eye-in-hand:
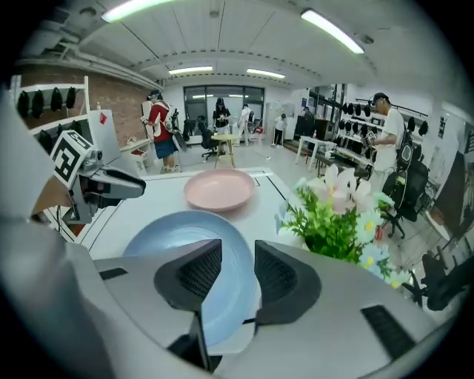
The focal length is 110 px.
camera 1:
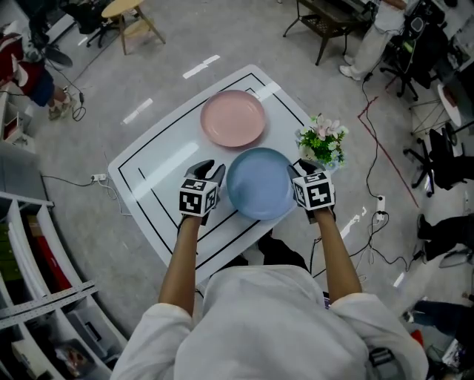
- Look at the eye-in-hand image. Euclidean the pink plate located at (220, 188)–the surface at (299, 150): 10 ft.
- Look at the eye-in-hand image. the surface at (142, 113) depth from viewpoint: 9 ft.
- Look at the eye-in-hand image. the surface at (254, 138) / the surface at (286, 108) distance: 7 ft.
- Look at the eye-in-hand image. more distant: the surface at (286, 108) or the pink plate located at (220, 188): The surface at (286, 108).
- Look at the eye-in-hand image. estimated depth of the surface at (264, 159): 10 ft.
